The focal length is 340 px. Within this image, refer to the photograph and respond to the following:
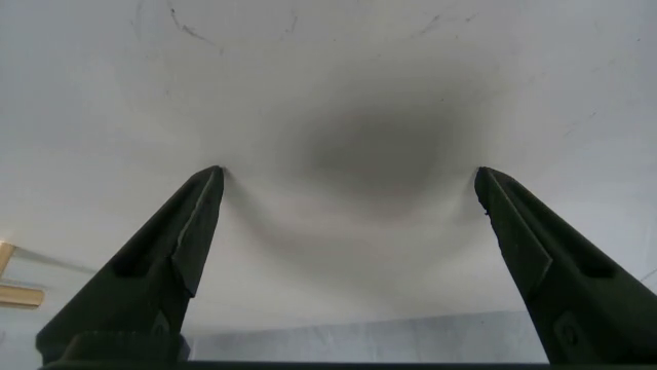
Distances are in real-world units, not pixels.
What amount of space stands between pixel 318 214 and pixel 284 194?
26mm

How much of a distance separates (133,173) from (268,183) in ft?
0.225

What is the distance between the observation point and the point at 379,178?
176 millimetres

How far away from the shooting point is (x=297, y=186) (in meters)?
0.182

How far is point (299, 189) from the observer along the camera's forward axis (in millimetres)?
184

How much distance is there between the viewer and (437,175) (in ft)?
0.548

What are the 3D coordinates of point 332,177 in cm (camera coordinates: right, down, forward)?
(0.3, -0.5, 17.7)

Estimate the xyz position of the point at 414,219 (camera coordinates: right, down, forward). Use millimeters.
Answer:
(51, 19, 197)

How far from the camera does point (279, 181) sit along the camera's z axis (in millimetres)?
178

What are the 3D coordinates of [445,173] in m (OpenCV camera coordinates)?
(0.058, -0.007, 0.164)

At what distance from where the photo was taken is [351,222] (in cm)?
20.6

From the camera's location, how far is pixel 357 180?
178 millimetres

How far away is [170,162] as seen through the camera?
16.7cm

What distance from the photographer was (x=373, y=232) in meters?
0.212

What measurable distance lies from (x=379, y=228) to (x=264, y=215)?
0.231 feet
